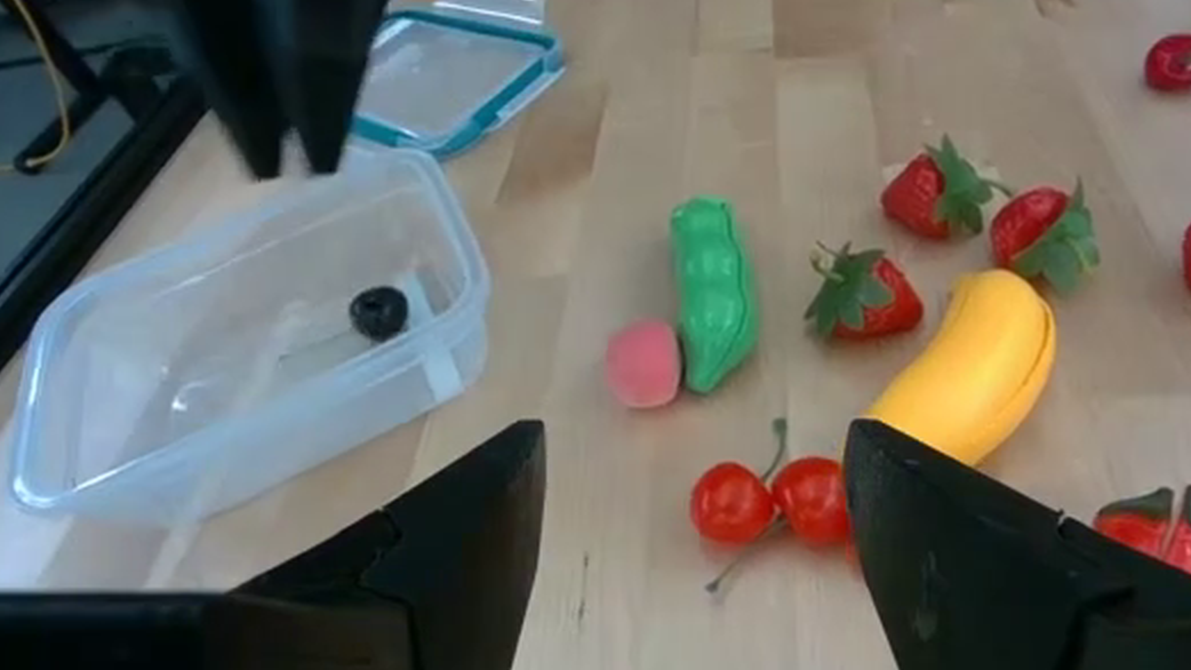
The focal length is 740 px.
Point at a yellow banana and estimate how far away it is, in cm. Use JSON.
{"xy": [963, 392], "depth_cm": 22.2}
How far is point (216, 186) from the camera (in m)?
0.434
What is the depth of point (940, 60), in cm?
38.2
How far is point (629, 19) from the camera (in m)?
0.472
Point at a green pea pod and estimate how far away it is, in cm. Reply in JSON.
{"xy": [714, 289], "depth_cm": 27.2}
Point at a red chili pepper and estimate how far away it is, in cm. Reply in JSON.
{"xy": [1187, 540], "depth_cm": 18.0}
